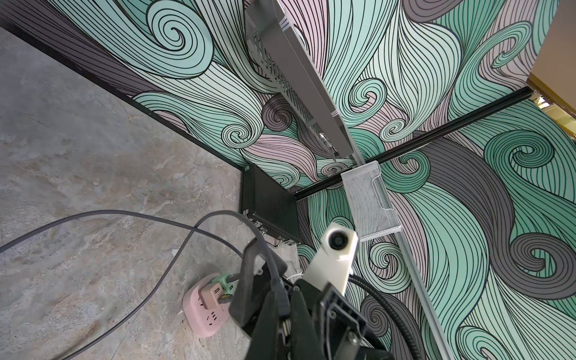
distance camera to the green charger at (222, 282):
0.43 m
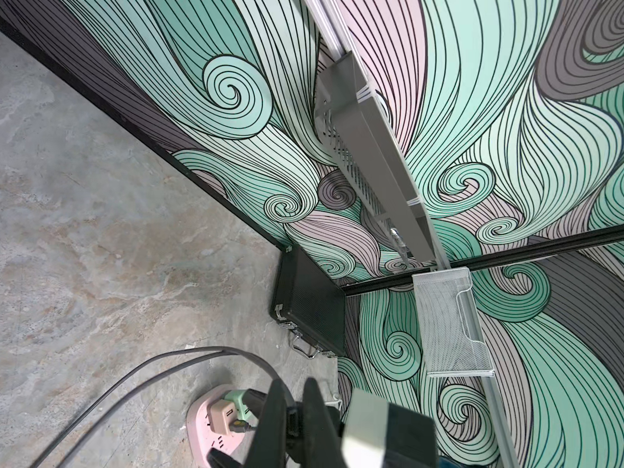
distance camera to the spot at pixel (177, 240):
0.50 m
